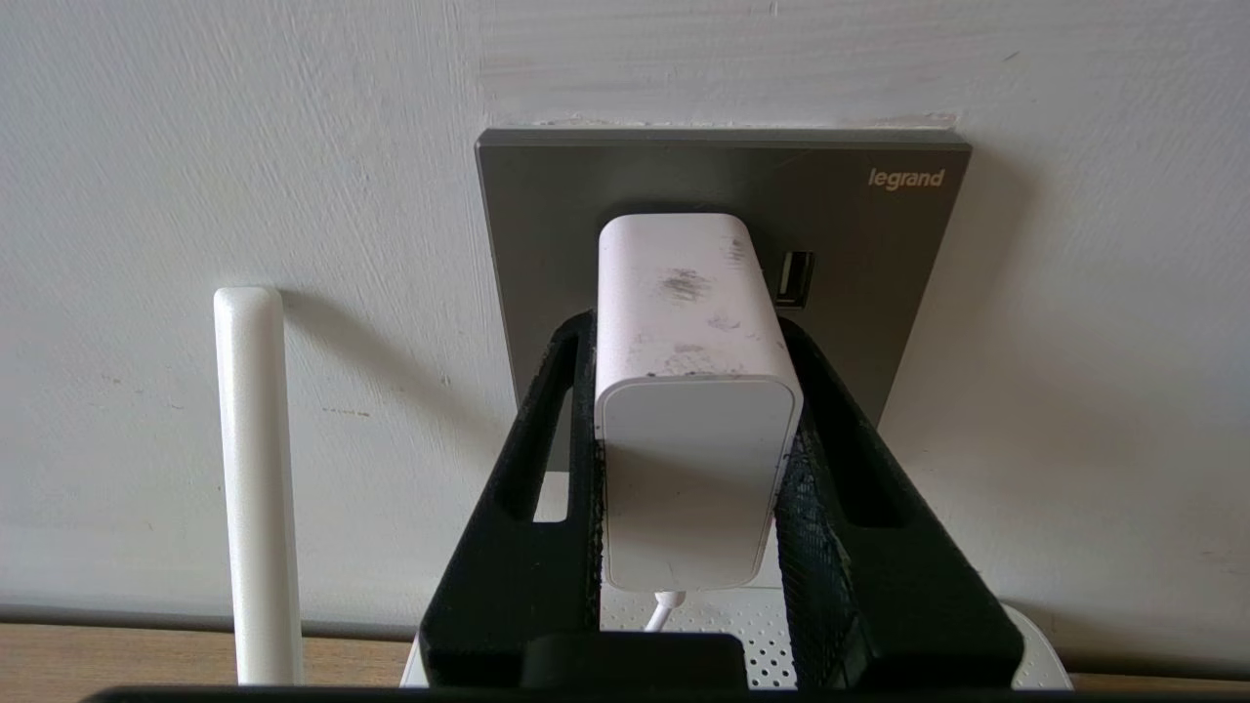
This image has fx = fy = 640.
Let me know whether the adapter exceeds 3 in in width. no
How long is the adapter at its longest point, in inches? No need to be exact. 3 in
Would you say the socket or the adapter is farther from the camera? the socket
